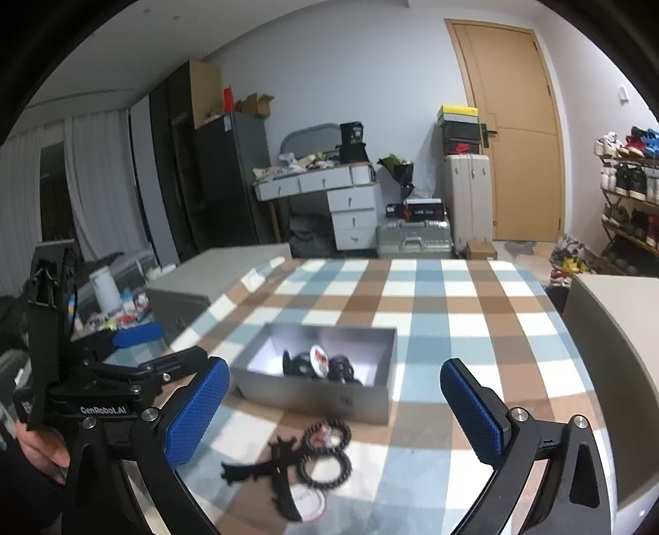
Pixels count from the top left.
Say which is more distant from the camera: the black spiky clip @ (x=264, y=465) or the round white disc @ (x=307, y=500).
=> The black spiky clip
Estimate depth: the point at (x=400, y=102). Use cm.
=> 164.7 cm
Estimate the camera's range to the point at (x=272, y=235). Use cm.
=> 221.2 cm
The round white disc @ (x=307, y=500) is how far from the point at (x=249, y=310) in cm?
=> 41.4 cm
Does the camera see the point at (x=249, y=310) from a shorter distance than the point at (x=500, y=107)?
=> Yes
